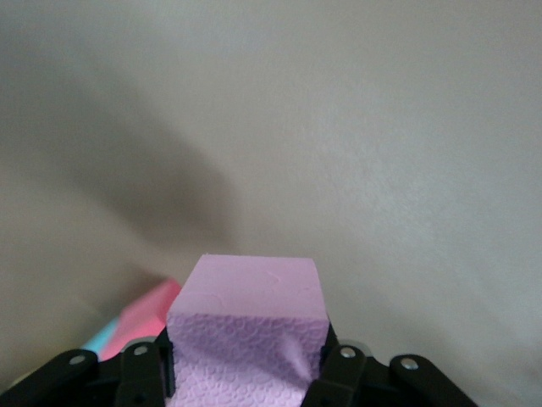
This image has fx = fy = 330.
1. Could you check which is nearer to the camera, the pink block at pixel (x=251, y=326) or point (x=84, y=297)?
the pink block at pixel (x=251, y=326)
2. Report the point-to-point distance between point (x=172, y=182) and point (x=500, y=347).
38.9 cm
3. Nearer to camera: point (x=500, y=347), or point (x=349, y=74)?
point (x=349, y=74)
